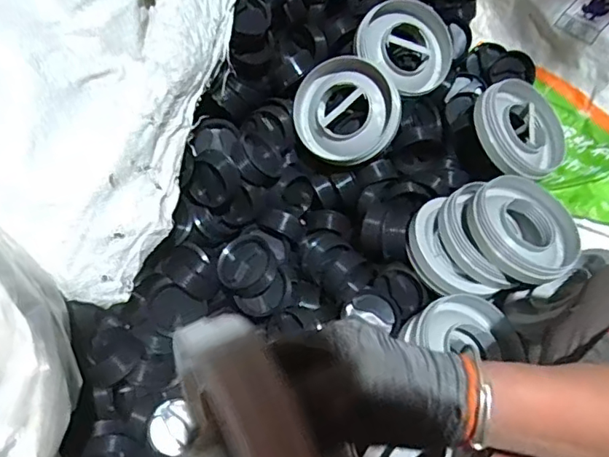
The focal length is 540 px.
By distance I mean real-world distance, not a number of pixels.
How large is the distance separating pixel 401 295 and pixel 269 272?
16.9cm

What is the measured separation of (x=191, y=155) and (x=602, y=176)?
512 mm

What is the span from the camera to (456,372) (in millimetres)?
312

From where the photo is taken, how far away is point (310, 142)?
2.330ft

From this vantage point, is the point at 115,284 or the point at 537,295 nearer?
the point at 115,284

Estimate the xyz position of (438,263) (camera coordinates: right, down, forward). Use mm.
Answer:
(159, 42, 647)

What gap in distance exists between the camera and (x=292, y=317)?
2.173 ft

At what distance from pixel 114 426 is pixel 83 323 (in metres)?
0.13

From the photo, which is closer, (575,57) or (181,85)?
(181,85)

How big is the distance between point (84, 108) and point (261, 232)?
0.887 feet

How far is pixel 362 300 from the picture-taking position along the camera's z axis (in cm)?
66.7

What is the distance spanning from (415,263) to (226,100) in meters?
0.32

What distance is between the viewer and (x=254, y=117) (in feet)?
2.36

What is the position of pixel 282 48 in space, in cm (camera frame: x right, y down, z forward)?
(-3.3, -26.9, 81.0)

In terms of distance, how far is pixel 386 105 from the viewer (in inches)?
27.21

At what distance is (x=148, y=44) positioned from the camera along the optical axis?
58.9 centimetres

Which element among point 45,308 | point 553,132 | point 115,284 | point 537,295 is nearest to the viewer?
point 45,308

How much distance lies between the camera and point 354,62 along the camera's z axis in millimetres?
690

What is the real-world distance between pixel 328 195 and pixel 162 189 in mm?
243

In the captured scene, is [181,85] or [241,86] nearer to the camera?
[181,85]

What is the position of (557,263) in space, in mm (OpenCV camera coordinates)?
(311, 43, 666)

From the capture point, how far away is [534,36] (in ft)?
2.69

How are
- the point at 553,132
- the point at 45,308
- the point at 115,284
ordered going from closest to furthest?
the point at 45,308, the point at 115,284, the point at 553,132
